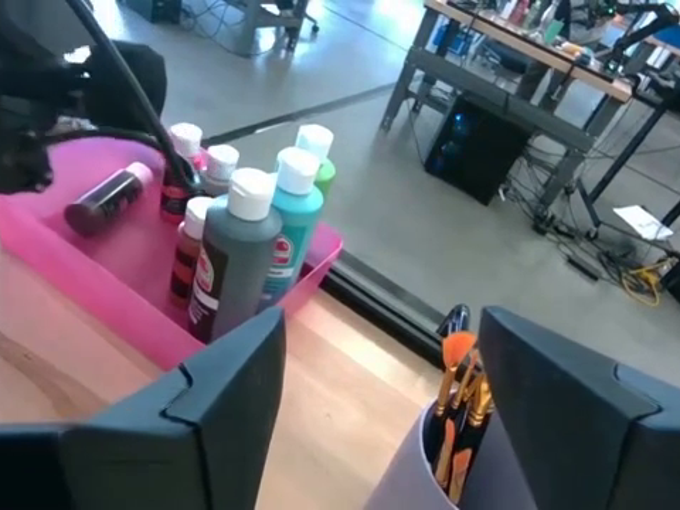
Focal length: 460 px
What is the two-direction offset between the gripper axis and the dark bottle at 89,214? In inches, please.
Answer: 9.6 in to the left, 2.3 in down
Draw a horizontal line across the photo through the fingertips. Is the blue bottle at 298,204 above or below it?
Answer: above
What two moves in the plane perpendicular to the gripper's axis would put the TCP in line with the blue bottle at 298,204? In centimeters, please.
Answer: 4.8 cm to the left, 2.9 cm down
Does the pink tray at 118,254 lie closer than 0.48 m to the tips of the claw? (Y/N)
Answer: Y
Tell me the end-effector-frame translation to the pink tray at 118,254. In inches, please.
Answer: 8.8 in to the left, 3.8 in down, 11.6 in forward
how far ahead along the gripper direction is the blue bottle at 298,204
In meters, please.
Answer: roughly 0.223 m
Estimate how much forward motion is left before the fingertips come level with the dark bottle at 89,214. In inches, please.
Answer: roughly 11.7 in
